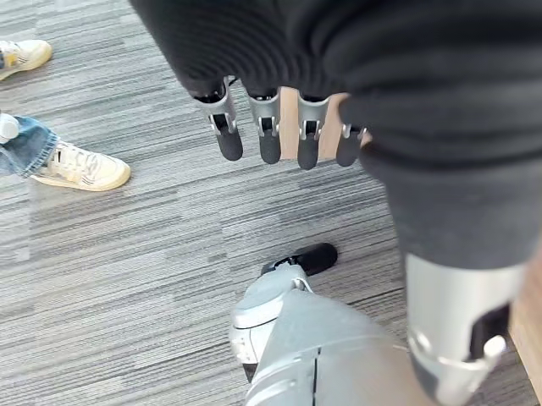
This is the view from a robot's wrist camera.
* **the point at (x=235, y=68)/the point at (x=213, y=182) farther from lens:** the point at (x=213, y=182)
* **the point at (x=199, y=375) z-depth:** 21.3 in
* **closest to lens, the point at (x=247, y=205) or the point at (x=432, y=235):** the point at (x=432, y=235)
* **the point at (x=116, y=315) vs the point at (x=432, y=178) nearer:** the point at (x=432, y=178)
